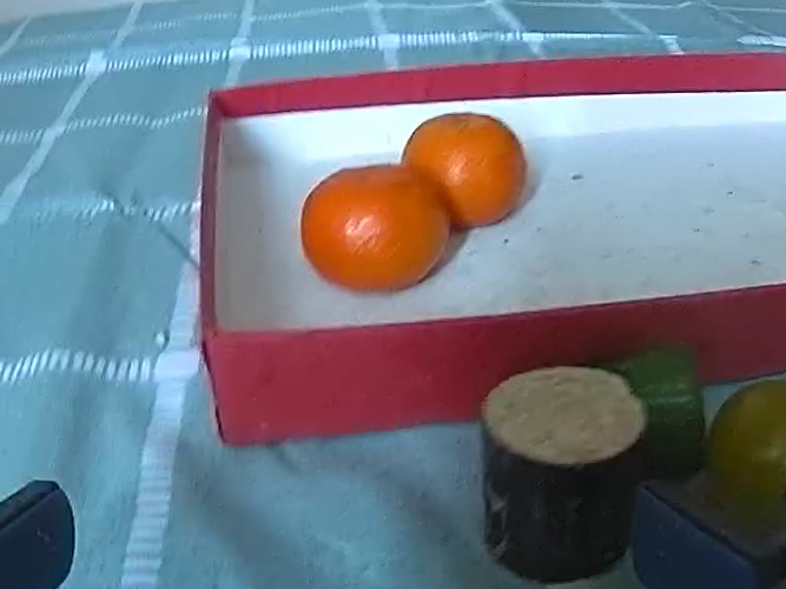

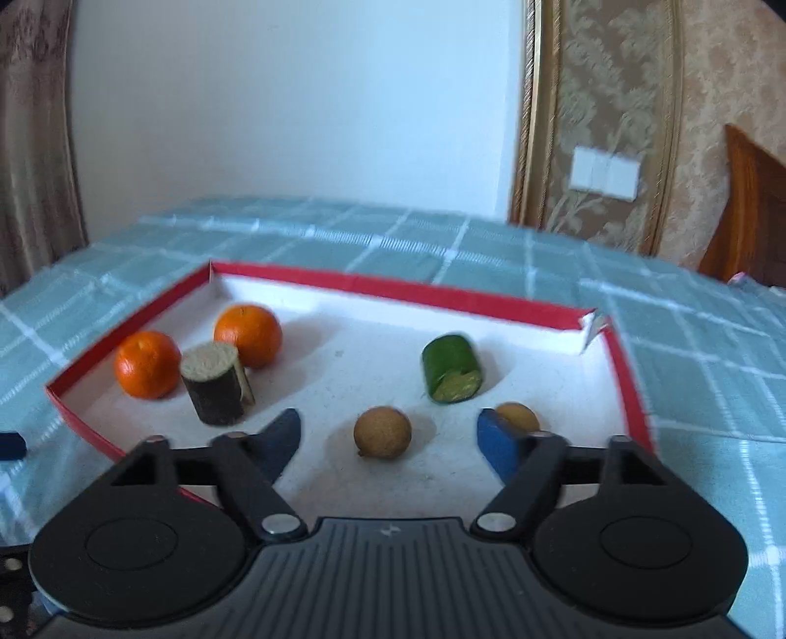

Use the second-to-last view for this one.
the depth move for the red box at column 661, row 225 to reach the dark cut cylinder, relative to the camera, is closer
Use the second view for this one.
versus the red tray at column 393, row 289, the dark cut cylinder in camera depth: closer
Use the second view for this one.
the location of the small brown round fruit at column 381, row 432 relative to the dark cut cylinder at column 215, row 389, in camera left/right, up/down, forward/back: 0.084 metres to the right, 0.017 metres down and 0.004 metres back
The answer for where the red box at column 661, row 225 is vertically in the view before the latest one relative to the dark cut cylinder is up.
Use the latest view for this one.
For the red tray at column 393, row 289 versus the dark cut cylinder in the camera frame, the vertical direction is up.
